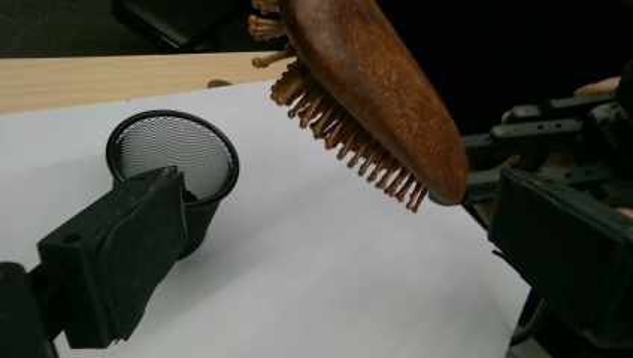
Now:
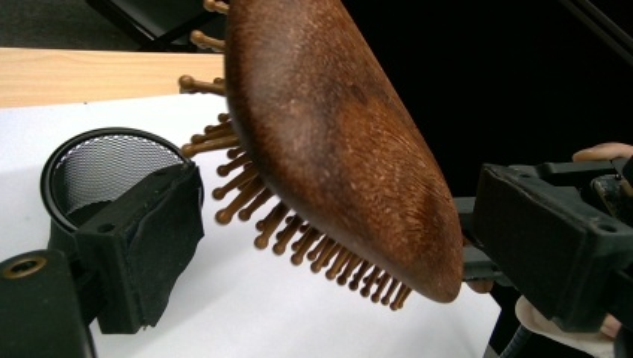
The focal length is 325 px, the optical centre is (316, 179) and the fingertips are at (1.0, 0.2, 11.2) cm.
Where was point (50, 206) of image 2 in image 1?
[114, 171]
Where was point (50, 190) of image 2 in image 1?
[113, 160]
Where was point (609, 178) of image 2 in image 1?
[607, 106]
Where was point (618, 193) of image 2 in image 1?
[614, 118]
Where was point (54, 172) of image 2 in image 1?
[115, 147]
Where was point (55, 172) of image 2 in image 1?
[116, 147]
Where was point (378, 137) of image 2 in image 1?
[377, 46]
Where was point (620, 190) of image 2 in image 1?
[615, 115]
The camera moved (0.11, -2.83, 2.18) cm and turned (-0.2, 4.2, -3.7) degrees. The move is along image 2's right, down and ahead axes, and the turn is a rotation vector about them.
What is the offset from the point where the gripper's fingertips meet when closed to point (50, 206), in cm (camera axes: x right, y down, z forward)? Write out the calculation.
In image 1: (114, 171)
Lens distortion: small
With the camera's turn undone = (114, 171) rotated by (0.2, -4.2, 3.7) degrees = (80, 155)
Disparity in y = 155 - 206 = -51 px
Pixels from centre = 155 - 179 = -24 px
Depth = (focal length * move down - pixels from centre * move ahead) / disparity = (325 * (-2.83) - (-24) * 2.18) / (-51) = (-919.75 - (-52.32)) / (-51) = -867.43 / (-51) = 17.0 cm
Right of the camera ≈ -14.1 cm
Down from the camera ≈ 1.4 cm
From the fingertips = (right, down, depth) - fingertips = (-14.1, 1.4, 17.0) - (1.0, 0.2, 11.2) = (-15.1, 1.2, 5.8) cm
Between the fingers? no
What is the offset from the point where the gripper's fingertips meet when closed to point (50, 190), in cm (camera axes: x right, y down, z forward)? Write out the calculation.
In image 1: (113, 160)
Lens distortion: small
With the camera's turn undone = (113, 160) rotated by (0.2, -4.2, 3.7) degrees = (80, 143)
Disparity in y = 143 - 190 = -47 px
Pixels from centre = 143 - 179 = -36 px
Depth = (focal length * move down - pixels from centre * move ahead) / disparity = (325 * (-2.83) - (-36) * 2.18) / (-47) = (-919.75 - (-78.48)) / (-47) = -841.27 / (-47) = 17.9 cm
Right of the camera = (x - centre x) * depth / focal length = (50 - 316) * 17.9 / 325 = -14.7 cm
Down from the camera = (y - centre y) * depth / focal length = (190 - 179) * 17.9 / 325 = 0.6 cm
From the fingertips = (right, down, depth) - fingertips = (-14.7, 0.6, 17.9) - (1.0, 0.2, 11.2) = (-15.7, 0.4, 6.7) cm
Between the fingers? no
